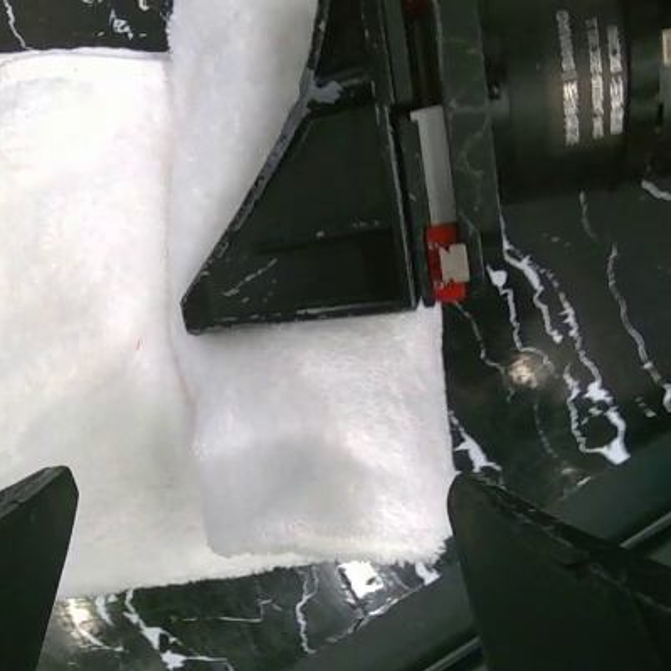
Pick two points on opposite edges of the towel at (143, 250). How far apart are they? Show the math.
True span ≈ 20.8 cm
Endpoints: (123, 52), (178, 582)
Span in the image = √((178 - 123)² + (582 - 52)²) = 533 px
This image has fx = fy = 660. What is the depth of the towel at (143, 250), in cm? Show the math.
Depth = focal length × true span / span in the image = 660 × 20.8 / 533 = 25.8 cm
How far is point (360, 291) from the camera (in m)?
0.189
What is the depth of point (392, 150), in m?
0.165
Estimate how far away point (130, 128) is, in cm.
24.8
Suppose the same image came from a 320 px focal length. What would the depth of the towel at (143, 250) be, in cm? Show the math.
Depth = focal length × true span / span in the image = 320 × 20.8 / 533 = 12.5 cm
